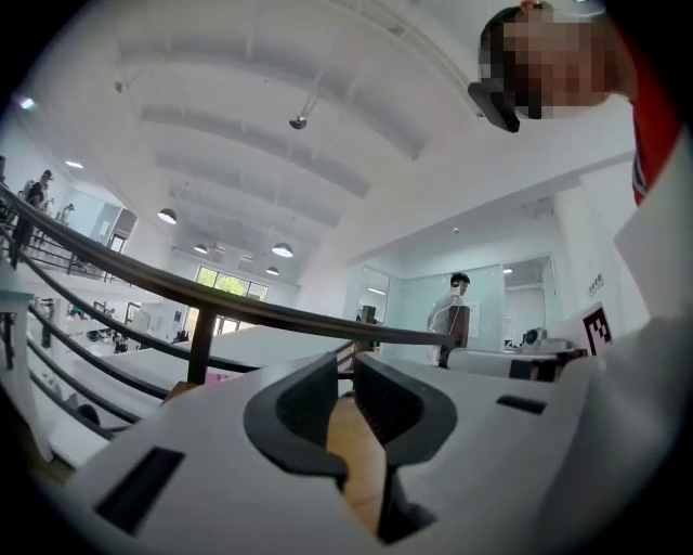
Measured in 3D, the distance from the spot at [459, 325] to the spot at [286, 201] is 14.4 feet.
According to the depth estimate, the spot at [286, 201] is 12.8 feet from the camera.
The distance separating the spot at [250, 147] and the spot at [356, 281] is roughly 11.5 feet.
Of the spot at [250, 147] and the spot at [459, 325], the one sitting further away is the spot at [250, 147].
